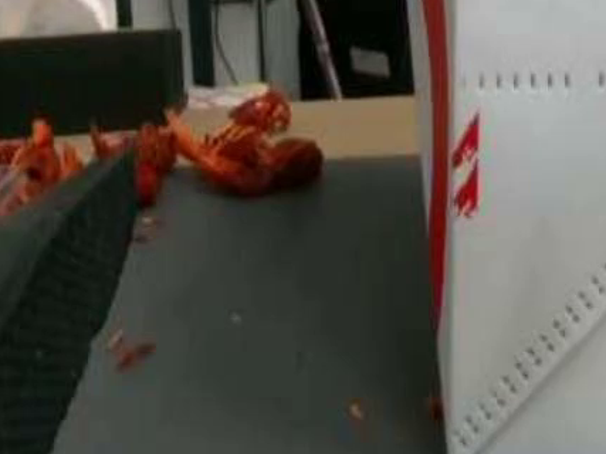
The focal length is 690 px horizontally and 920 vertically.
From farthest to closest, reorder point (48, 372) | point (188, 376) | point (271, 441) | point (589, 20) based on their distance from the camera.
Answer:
point (188, 376) > point (271, 441) > point (589, 20) > point (48, 372)

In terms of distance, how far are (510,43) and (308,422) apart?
0.136 metres

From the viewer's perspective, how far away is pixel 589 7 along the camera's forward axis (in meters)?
0.185

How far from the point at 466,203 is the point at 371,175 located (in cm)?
31.8

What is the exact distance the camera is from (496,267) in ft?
0.664

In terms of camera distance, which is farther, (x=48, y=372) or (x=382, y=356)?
(x=382, y=356)

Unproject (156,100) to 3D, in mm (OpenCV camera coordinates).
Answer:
(-152, -102, 723)

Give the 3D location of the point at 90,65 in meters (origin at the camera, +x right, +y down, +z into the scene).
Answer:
(-0.217, -0.126, 0.712)

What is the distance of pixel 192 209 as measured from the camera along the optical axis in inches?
19.24

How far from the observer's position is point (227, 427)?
27.3 cm

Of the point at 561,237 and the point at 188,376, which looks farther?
the point at 188,376

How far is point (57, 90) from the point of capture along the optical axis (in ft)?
2.360

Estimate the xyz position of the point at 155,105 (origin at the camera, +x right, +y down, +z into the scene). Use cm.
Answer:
(-15.3, -9.7, 72.5)

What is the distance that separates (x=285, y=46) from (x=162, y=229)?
87.64 inches

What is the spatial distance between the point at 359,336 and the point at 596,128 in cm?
15.3

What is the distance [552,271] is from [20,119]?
64.8 cm

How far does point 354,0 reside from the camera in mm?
2669

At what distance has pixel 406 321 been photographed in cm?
32.4

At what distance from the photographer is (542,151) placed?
0.635 ft

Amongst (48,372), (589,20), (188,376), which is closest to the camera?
(48,372)

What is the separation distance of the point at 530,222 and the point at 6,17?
0.673 m

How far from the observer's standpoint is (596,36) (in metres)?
0.186
